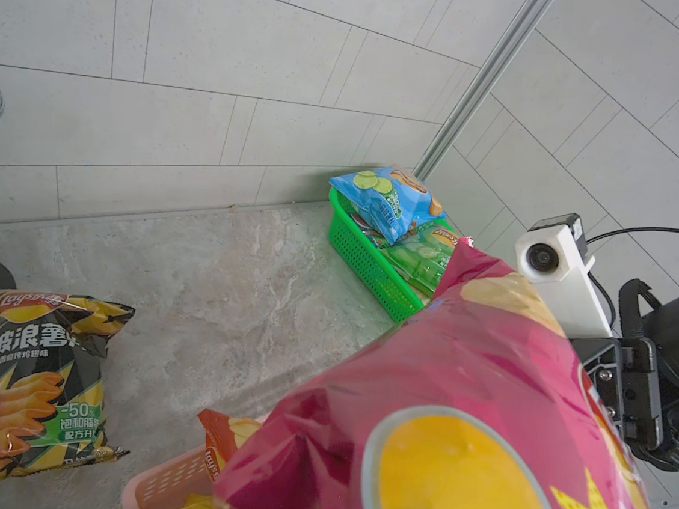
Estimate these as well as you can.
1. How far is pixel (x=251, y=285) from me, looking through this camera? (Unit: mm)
665mm
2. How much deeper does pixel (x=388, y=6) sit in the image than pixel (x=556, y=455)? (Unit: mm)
588mm
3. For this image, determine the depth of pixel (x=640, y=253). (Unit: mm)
762mm
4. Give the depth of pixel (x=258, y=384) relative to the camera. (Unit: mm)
556mm
